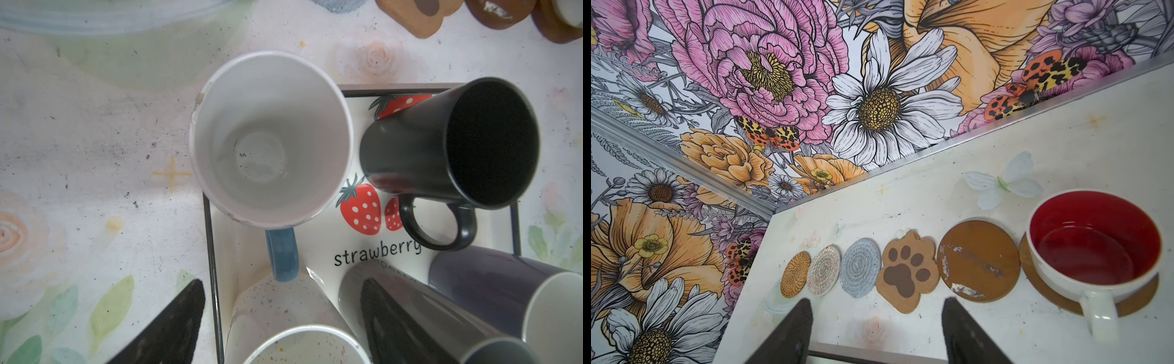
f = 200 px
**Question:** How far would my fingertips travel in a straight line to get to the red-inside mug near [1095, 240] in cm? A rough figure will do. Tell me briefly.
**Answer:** 28 cm away.

